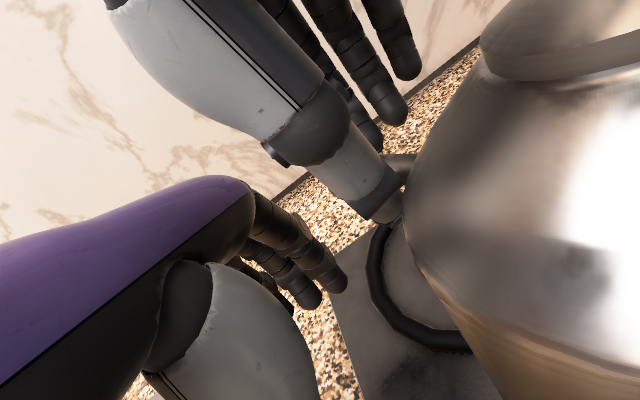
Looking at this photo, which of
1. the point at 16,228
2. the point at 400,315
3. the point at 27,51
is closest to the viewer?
the point at 400,315

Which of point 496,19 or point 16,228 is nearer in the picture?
point 496,19

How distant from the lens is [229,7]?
0.12 meters

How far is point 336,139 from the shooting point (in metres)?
0.15

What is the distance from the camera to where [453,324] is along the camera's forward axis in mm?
353

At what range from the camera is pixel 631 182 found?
81 mm

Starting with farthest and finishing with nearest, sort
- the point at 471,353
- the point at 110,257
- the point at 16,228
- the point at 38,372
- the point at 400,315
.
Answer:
the point at 16,228
the point at 400,315
the point at 471,353
the point at 110,257
the point at 38,372

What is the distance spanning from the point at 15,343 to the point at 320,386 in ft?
1.29

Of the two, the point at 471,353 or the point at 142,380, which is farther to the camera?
the point at 142,380

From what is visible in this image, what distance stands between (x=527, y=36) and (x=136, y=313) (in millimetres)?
136

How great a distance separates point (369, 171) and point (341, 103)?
41 millimetres

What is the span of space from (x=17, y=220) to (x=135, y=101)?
11.56 inches

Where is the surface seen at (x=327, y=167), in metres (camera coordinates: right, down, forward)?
(0.003, -0.015, 0.161)

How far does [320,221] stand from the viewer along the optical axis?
1.941 ft

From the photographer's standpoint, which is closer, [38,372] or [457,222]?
[38,372]

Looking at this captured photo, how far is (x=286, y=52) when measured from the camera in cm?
13.3

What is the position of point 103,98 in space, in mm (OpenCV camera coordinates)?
(-315, -148, 517)

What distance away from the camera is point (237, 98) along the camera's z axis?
0.13 m

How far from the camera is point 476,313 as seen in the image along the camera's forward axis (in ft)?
0.36

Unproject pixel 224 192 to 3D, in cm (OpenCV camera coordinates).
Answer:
(-4.8, -0.4, 17.9)

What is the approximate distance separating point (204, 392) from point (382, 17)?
24.4 cm

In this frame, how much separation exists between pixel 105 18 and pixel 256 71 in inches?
18.27

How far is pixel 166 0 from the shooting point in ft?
0.38
